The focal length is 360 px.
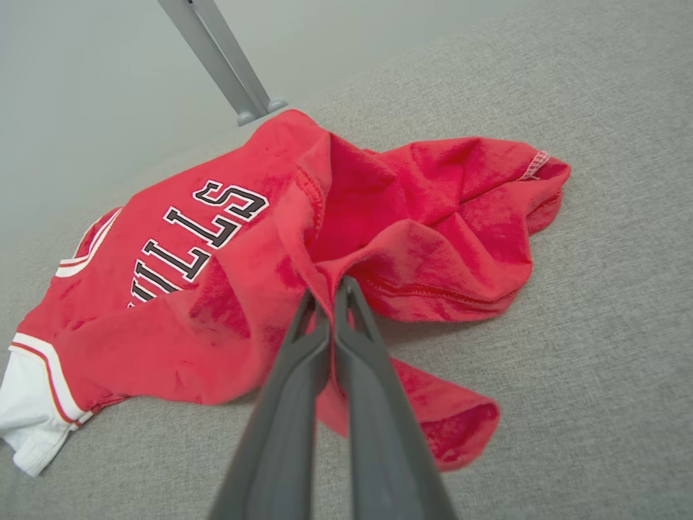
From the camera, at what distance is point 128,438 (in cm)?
22.9

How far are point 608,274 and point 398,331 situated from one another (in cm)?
11.1

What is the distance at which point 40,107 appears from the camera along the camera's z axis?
2.054ft

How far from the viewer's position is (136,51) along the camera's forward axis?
57.8cm

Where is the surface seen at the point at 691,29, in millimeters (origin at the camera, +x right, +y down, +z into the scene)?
(255, -170, 265)

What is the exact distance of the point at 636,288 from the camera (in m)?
0.183

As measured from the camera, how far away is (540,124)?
9.97 inches

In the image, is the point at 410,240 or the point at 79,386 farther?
the point at 79,386

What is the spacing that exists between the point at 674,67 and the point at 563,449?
0.266m

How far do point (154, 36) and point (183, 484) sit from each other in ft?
2.177

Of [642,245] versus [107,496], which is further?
[107,496]

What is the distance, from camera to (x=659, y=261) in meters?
0.186

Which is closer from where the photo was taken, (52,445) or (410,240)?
(410,240)

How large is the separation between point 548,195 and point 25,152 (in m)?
0.953

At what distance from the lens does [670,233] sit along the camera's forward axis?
191 mm

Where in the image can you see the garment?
(204, 289)

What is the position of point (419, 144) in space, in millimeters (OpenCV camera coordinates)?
(45, -71, 225)

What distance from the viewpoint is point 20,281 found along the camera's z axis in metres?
0.395
